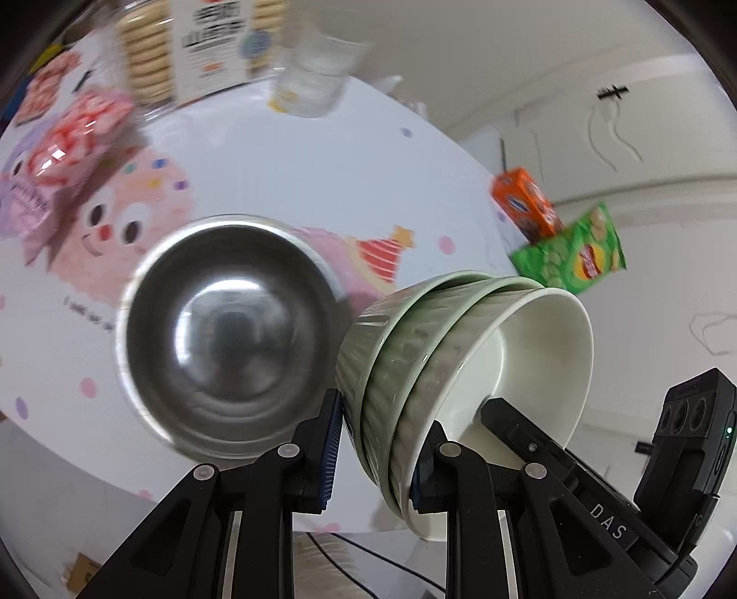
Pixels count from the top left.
Prompt: How far is point (x=242, y=247) to point (x=545, y=156) in millimeters? Digits only.
Response: 1628

Prompt: If I'm looking through this camera, how far away is point (x=388, y=540) in millimeters? Digits only.
Response: 1090

Prompt: Find a green chip bag. Give the pixel, then the depth in millimeters.
Response: (x=575, y=254), 326mm

Prompt: Point to the round white table.
Response: (x=322, y=152)

Prompt: If I drew a straight line from the empty steel bowl at (x=230, y=332) to point (x=137, y=248), how long would it be in millimeters? Digits only.
Response: 118

